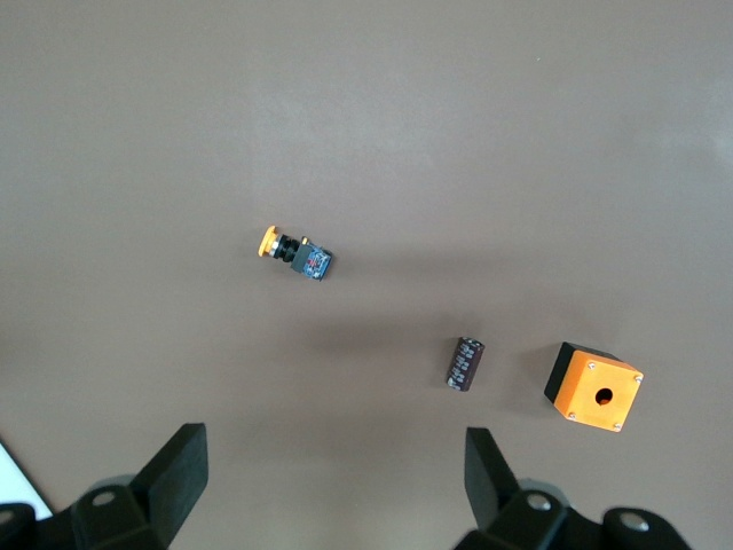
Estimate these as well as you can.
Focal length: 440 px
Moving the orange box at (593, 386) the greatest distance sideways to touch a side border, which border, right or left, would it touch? Left
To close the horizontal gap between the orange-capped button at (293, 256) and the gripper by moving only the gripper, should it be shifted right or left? Left
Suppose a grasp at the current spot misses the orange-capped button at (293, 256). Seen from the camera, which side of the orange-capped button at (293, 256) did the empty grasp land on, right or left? Right
